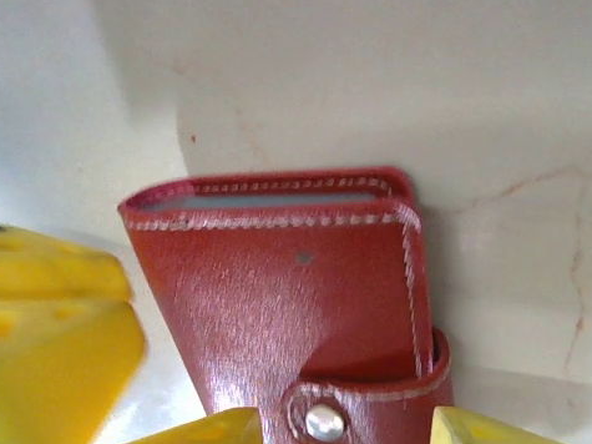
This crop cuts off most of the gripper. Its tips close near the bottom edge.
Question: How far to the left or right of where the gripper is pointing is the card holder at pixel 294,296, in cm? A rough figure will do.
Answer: 1 cm left

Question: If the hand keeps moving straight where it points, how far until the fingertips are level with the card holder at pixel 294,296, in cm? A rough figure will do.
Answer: 2 cm

